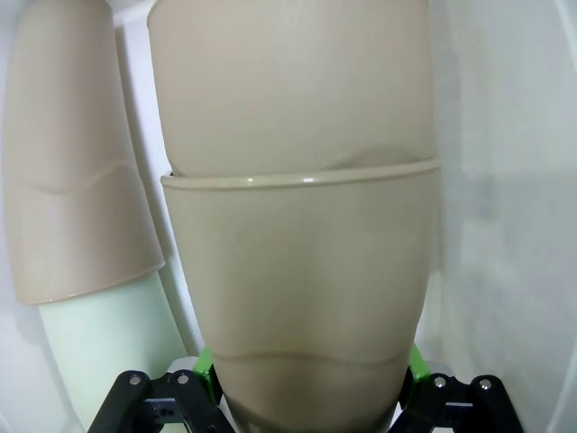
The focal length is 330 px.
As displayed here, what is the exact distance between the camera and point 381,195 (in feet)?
0.199

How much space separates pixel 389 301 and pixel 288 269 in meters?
0.026

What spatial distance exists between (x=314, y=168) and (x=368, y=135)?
1.2 centimetres

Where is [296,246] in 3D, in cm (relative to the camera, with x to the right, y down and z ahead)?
(0.1, 0.4, 6.3)

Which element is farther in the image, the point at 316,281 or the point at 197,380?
the point at 197,380

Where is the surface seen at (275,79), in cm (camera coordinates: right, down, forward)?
(-0.2, -2.6, 5.3)

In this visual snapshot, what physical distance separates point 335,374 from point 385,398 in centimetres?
2.6

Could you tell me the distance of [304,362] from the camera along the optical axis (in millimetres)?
76

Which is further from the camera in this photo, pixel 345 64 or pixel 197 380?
pixel 197 380

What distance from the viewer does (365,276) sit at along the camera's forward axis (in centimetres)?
6.7

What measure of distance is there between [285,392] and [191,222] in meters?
0.052

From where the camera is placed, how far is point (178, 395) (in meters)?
0.081

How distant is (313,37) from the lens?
0.050 metres

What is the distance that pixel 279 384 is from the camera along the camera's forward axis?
80 millimetres

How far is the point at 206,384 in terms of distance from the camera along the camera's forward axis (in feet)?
0.305

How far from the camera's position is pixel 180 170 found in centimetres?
6.8

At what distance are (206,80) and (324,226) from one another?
1.41 inches

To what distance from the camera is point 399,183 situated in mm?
61

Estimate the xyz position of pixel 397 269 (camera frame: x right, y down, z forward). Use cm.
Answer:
(2.4, 1.0, 6.9)

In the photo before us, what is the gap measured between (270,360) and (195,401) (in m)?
0.027
